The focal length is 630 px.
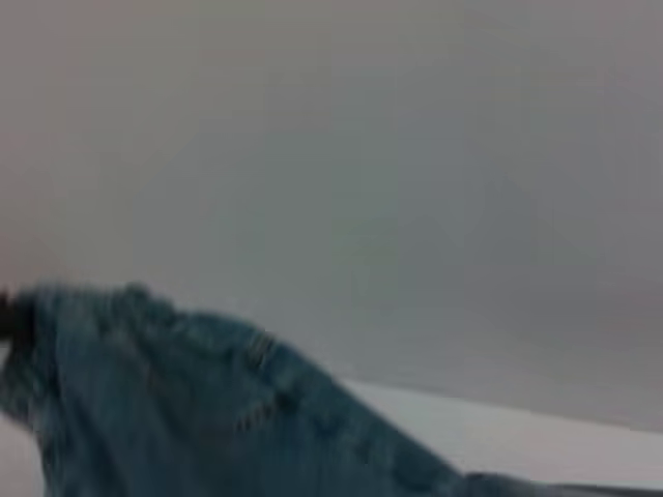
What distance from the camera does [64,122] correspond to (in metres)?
0.601

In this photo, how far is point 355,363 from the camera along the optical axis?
50.6 cm

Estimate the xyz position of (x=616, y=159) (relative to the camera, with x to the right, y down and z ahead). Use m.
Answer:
(0.140, -0.045, 0.318)

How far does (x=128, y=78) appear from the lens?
0.516 meters

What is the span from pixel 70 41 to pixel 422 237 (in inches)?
13.88

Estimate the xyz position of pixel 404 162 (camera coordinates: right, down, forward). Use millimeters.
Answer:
(41, -55, 392)

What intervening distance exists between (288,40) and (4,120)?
40.8 centimetres

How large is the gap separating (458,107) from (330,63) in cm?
8.9

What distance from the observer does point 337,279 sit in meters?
0.476

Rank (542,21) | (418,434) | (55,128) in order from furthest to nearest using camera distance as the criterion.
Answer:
1. (55,128)
2. (418,434)
3. (542,21)

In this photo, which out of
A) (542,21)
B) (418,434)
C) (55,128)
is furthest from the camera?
(55,128)

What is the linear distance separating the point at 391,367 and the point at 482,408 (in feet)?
0.246

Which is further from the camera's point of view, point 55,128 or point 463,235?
point 55,128

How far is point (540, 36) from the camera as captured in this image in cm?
31.4

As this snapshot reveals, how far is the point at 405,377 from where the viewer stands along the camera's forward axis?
47.9 cm

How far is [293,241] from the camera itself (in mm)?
487

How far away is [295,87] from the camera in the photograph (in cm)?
41.8

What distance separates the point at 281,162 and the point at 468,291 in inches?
6.45

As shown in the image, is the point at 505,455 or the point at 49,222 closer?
the point at 505,455

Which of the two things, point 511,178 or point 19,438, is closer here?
point 511,178

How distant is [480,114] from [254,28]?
16.6cm

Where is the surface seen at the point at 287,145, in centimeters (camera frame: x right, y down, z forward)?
(-3.6, -7.5, 44.6)

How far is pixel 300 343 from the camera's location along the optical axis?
0.538 metres
